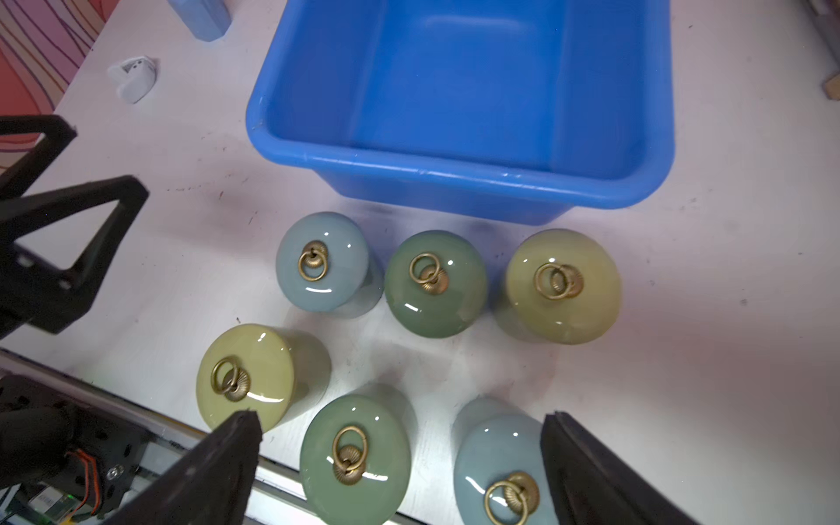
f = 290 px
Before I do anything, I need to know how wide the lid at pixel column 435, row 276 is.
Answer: roughly 7.9 cm
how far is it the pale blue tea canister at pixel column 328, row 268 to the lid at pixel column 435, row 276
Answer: roughly 8.6 cm
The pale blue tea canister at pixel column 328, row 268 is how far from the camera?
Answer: roughly 23.4 cm
